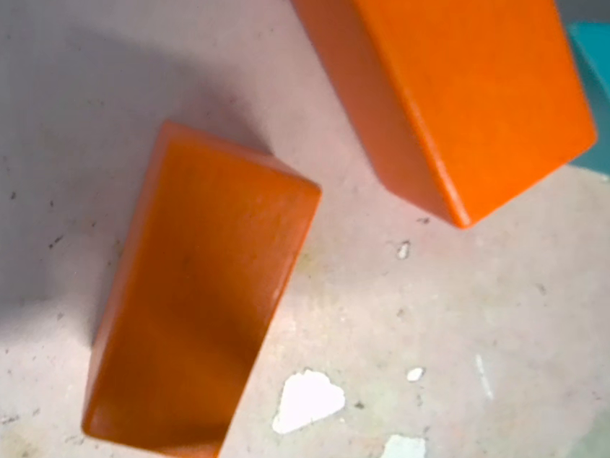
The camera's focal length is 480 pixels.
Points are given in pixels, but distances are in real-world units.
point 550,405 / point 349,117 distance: 11 cm
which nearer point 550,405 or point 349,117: point 349,117
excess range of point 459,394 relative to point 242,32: 5 cm
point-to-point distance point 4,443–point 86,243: 6 cm
